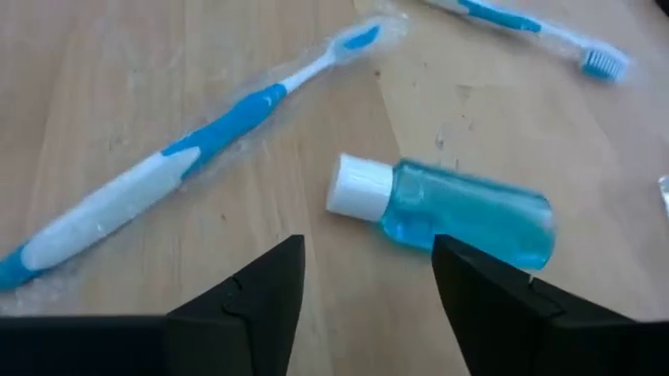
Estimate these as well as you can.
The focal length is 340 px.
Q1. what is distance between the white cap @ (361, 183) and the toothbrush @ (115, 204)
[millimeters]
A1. 81 millimeters

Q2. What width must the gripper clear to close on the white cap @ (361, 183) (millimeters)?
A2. 21 millimeters

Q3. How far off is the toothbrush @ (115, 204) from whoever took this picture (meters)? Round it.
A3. 0.11 meters

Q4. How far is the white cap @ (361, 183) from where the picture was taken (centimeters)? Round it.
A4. 12 centimeters

